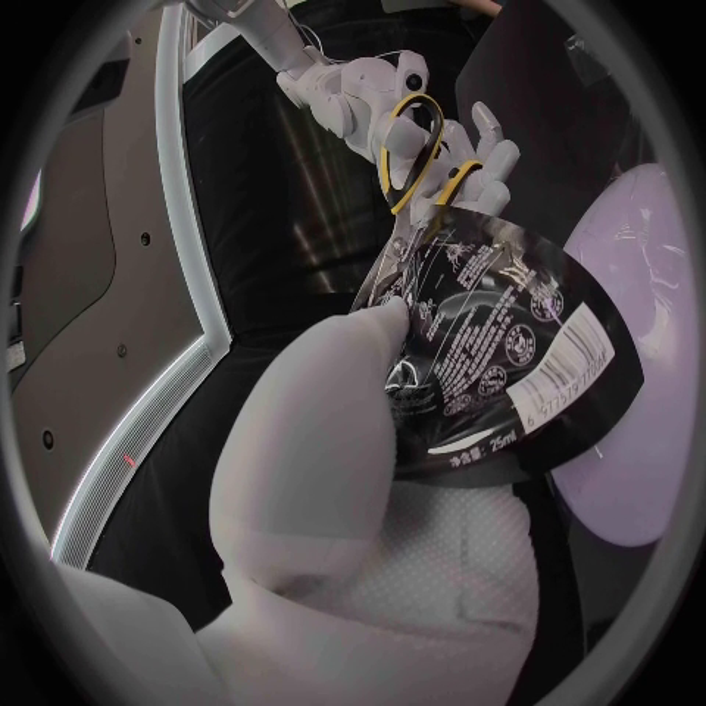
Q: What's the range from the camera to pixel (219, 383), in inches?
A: approx. 44.2 in
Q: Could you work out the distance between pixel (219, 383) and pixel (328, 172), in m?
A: approx. 1.203 m
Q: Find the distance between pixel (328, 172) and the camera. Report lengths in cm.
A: approx. 88.0 cm
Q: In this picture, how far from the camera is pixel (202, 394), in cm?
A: approx. 106.2 cm
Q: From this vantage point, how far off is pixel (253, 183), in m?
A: approx. 0.921 m
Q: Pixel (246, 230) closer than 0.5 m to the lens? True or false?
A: false
